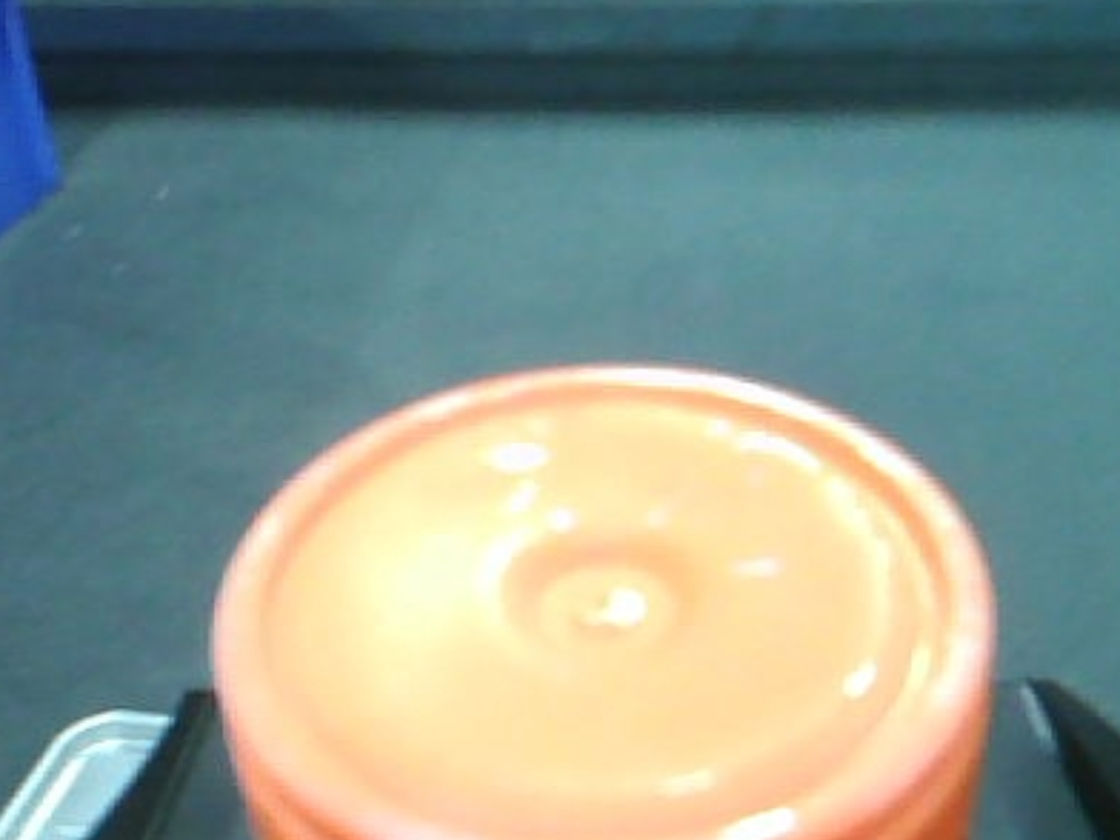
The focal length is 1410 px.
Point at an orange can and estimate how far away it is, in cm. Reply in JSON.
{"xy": [607, 655], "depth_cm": 8.2}
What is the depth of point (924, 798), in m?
0.075
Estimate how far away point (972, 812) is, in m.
0.092
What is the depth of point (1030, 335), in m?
0.711
